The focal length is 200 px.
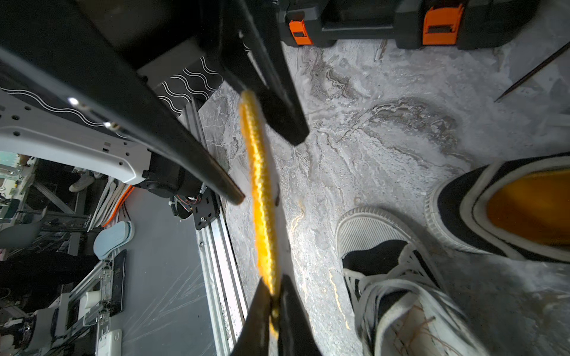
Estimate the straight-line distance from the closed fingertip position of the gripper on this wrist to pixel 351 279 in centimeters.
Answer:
16.8

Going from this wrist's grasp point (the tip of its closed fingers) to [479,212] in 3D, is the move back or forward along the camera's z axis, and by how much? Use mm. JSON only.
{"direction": "forward", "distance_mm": 68}

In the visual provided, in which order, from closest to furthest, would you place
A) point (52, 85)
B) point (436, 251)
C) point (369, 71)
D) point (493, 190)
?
point (52, 85)
point (493, 190)
point (436, 251)
point (369, 71)

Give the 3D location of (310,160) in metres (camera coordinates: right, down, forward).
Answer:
(0.060, -0.021, 0.345)

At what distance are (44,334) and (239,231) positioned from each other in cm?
82.0

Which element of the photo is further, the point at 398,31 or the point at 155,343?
the point at 155,343

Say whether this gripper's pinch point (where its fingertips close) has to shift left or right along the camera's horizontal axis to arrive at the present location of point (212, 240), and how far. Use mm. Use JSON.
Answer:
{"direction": "left", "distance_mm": 139}

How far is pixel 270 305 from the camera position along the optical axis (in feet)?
0.242

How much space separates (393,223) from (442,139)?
122 millimetres

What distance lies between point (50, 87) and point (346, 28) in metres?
0.374

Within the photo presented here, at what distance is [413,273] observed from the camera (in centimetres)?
18.6

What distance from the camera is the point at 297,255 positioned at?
1.036ft

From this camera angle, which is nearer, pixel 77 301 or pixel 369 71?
pixel 369 71

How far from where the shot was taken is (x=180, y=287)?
1.456 ft

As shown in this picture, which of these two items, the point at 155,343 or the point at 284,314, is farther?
the point at 155,343

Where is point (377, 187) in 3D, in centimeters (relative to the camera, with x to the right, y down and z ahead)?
(14.2, 1.8, 27.8)

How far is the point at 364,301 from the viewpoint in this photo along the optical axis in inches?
7.27

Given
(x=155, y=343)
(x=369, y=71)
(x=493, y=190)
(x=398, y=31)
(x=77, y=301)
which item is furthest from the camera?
(x=77, y=301)

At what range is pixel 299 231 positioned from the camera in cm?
32.5

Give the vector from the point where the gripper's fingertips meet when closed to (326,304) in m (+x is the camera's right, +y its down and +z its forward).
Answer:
(0.069, 0.118, 0.180)

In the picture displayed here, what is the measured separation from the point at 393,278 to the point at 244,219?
0.916 ft

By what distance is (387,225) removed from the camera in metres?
0.229

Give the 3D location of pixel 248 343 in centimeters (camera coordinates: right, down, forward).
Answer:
(-0.8, 4.7, 5.9)

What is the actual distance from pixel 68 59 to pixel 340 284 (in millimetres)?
312

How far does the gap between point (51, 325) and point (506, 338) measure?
44.70 inches

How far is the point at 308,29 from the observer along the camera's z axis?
36.1 cm

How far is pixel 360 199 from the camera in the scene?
285 mm
